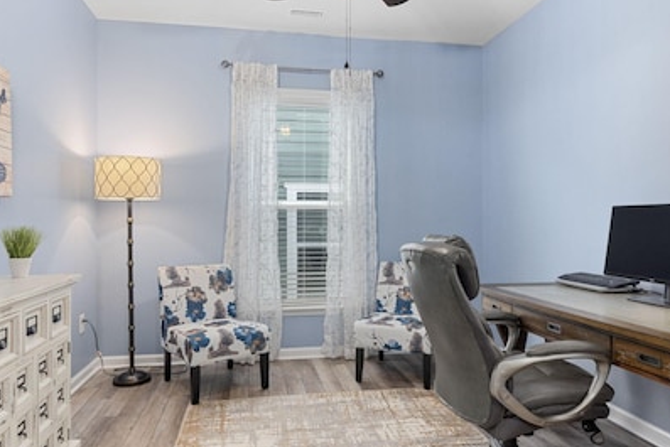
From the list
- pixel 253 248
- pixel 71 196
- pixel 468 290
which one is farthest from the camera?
pixel 253 248

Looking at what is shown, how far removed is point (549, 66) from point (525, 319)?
2025 millimetres

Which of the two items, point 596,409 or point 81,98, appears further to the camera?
point 81,98

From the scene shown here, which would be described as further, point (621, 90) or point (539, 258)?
point (539, 258)

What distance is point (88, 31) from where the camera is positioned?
392 cm

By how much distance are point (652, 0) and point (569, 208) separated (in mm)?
1320

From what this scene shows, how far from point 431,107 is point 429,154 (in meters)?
0.43

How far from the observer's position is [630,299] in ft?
7.91

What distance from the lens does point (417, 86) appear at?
4577 mm

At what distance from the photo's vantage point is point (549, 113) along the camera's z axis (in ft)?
12.0

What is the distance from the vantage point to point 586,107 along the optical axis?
128 inches

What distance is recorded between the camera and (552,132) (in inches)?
143

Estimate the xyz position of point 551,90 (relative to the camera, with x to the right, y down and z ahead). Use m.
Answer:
(1.56, -0.96, 3.63)

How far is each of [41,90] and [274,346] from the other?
8.28ft

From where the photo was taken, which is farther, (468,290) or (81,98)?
(81,98)

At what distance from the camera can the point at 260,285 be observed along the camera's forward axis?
167 inches

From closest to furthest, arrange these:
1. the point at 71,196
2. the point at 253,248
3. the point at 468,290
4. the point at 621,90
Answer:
the point at 468,290
the point at 621,90
the point at 71,196
the point at 253,248

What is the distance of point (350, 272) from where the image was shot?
4344 millimetres

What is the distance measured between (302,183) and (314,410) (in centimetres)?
199

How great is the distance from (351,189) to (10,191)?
8.30 feet

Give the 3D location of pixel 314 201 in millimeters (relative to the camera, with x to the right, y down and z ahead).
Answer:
(-174, -191, 4450)

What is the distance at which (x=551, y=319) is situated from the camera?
2.35m

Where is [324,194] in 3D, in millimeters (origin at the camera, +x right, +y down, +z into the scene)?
(-86, -252, 4492)
